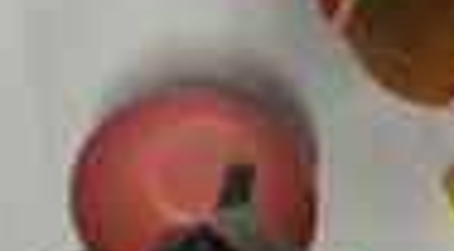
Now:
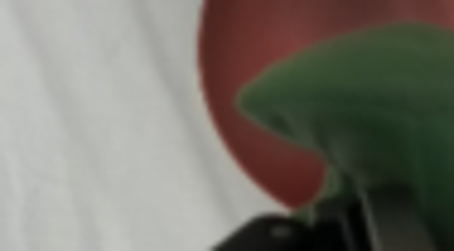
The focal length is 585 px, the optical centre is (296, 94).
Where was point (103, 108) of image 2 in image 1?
[2, 146]
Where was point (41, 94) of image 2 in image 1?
out of view
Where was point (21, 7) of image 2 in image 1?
out of view
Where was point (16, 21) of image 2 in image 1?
out of view
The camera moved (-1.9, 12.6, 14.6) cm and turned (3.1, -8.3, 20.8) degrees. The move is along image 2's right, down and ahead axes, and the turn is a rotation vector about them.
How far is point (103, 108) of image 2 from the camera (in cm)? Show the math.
In image 1: (2, 146)
Lens distortion: small
Corrected for the turn = (2, 146) rotated by (-3.1, 8.3, -20.8) degrees = (138, 256)
Parallax in y = 256 - 108 = 148 px
Pixels from centre = 256 - 94 = 162 px
Depth = (focal length * move down - pixels from centre * move ahead) / parallax = (585 * 12.6 - 162 * 14.6) / 148 = (7371 - 2365.2) / 148 = 5005.8 / 148 = 33.8 cm
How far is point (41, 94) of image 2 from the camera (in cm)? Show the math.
In image 1: out of view, so can't triangulate
Depth ~ 33.7 cm
